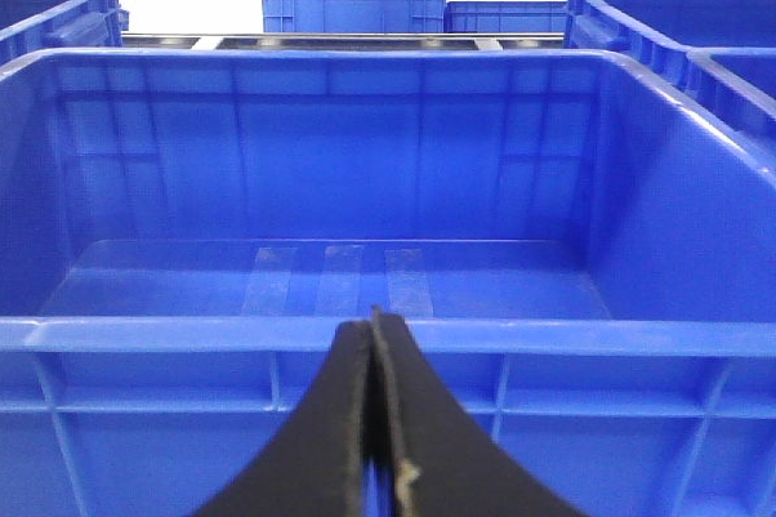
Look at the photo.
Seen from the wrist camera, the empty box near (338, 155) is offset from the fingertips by 1.8 cm to the left.
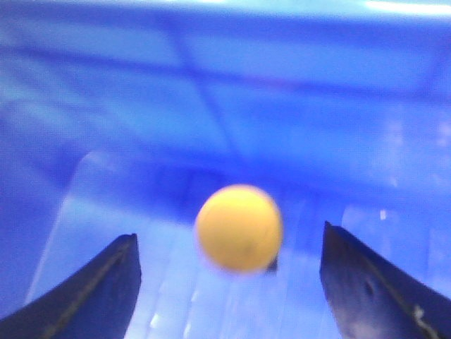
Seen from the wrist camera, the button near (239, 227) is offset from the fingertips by 0.4 cm to the right.
